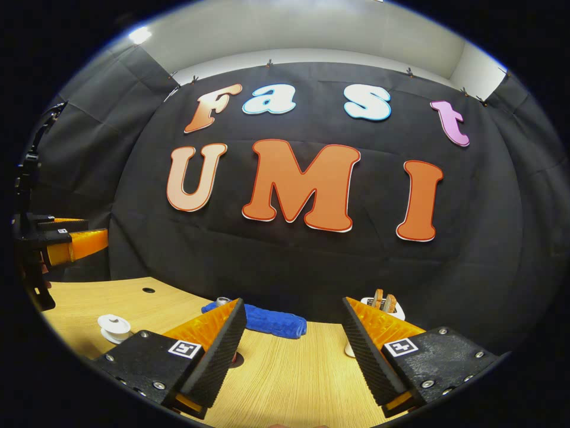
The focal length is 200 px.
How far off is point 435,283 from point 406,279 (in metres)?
0.134

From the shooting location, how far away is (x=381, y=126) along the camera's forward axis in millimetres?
593

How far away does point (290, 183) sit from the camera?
612 millimetres

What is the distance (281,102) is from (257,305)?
951 mm

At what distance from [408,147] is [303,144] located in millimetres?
399

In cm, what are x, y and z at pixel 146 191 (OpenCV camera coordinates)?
(-65.4, -12.7, 72.3)

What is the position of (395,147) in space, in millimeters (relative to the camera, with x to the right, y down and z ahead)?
(395, -275, 567)

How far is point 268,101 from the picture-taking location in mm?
728

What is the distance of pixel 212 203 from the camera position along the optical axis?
2.180 feet

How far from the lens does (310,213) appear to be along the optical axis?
586mm

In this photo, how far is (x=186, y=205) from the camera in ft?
2.233

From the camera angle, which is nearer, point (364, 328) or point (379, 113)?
point (364, 328)

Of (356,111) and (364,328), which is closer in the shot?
(364,328)

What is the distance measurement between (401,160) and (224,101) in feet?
2.861

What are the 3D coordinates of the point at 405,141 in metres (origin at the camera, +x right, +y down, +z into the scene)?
(0.449, -0.312, 0.562)

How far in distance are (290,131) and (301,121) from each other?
2.78 inches

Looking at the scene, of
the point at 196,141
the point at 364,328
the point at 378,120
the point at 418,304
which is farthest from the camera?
the point at 196,141

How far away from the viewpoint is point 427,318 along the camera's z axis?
1.512 ft

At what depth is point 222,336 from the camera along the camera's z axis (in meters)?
0.085

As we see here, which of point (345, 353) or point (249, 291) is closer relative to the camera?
point (345, 353)

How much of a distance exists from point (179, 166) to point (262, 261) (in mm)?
579

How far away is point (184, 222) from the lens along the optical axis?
26.88 inches

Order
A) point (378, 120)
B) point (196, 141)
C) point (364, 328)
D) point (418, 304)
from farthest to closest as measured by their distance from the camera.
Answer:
1. point (196, 141)
2. point (378, 120)
3. point (418, 304)
4. point (364, 328)
